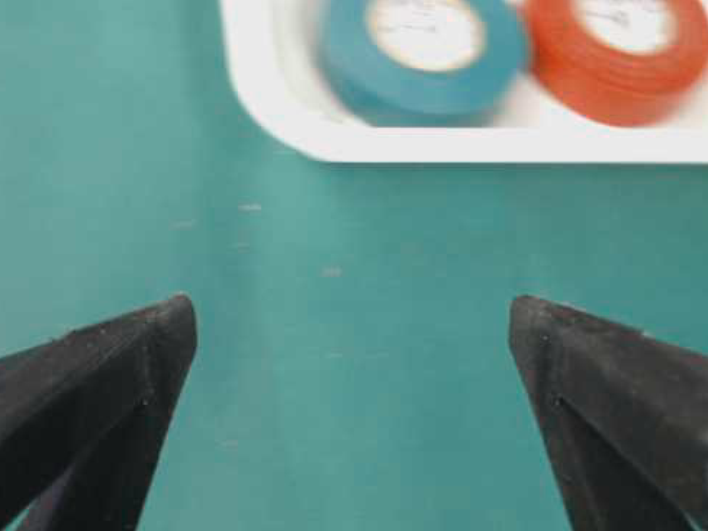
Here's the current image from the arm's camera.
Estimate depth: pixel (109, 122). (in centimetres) Approx. 30.6 cm
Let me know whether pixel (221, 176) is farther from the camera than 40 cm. Nope
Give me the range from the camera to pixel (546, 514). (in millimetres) Approx. 271 mm
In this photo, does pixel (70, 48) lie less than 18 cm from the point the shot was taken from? Nope
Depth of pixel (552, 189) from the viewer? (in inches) Approx. 13.0 in
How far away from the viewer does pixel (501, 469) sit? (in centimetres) Approx. 27.5 cm
